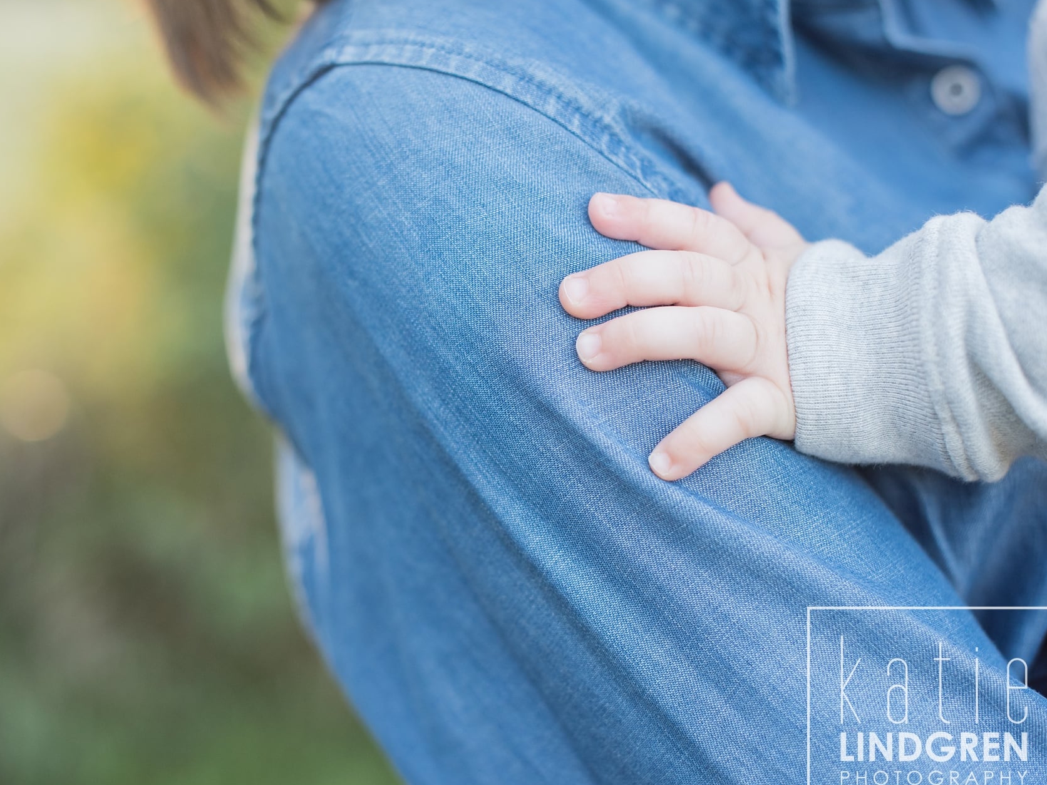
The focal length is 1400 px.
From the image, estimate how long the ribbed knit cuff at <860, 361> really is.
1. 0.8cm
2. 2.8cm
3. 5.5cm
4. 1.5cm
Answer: 3
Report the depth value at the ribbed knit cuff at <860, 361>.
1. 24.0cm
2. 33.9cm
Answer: 2
